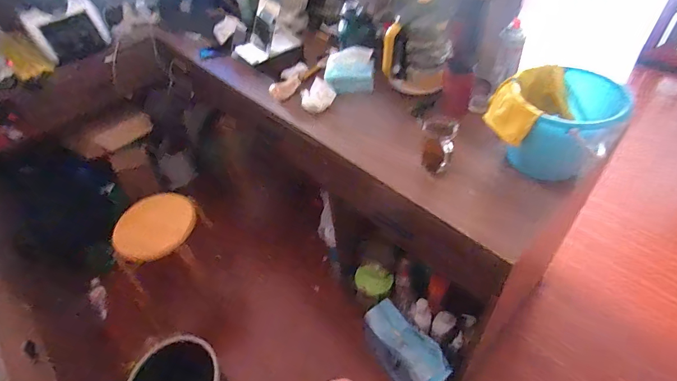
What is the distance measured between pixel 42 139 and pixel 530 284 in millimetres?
2041

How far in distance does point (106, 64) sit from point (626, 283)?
2759mm

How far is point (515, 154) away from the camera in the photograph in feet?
2.971

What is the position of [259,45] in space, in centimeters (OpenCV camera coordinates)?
(-28.2, -52.3, 134.1)

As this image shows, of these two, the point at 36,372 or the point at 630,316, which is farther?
the point at 630,316

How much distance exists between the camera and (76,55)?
1565 mm

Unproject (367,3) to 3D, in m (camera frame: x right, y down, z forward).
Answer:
(0.112, -0.721, 1.429)

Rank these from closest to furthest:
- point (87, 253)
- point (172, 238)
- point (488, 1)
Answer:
point (488, 1), point (172, 238), point (87, 253)

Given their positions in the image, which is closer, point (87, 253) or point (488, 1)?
point (488, 1)

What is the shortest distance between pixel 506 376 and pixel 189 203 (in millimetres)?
1417

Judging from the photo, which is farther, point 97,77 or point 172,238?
point 97,77

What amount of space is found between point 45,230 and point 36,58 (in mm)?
725

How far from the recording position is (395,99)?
3.686 feet

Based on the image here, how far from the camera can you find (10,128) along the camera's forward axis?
4.917 ft

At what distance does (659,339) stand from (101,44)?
2824 mm

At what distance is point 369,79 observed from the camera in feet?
3.715

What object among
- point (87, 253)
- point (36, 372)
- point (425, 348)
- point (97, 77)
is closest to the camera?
point (36, 372)

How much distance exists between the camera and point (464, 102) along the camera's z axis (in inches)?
39.72

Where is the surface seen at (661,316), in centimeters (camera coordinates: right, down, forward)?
(153.3, 59.7, 182.7)

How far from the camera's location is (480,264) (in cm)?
121.1

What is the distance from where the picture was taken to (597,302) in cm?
211.7

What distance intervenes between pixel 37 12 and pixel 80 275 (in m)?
1.181

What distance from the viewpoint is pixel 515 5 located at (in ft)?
3.176
